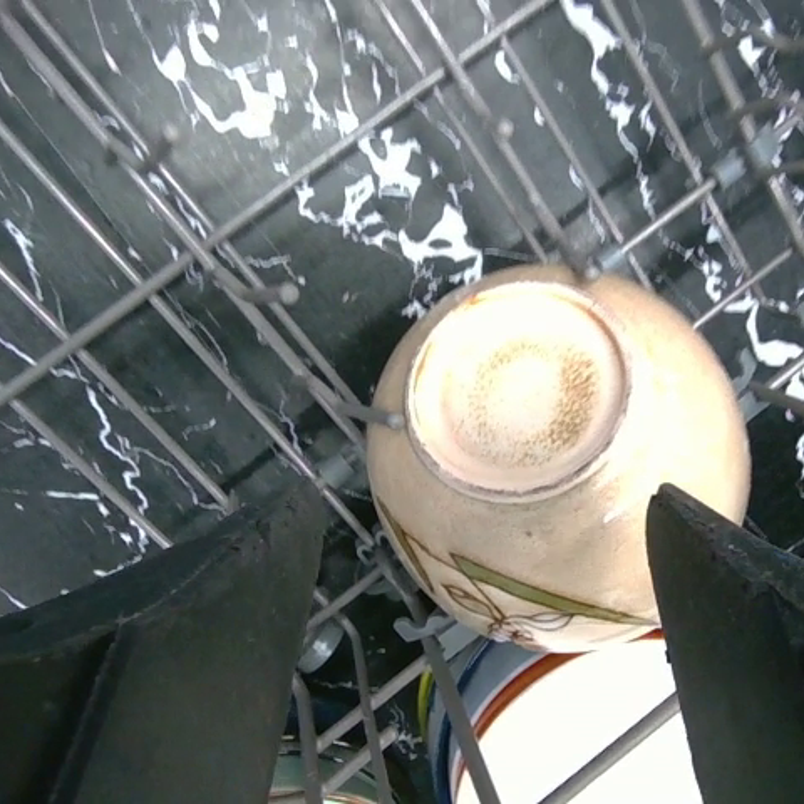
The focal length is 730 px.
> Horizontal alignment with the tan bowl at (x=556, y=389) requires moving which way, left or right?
Right.
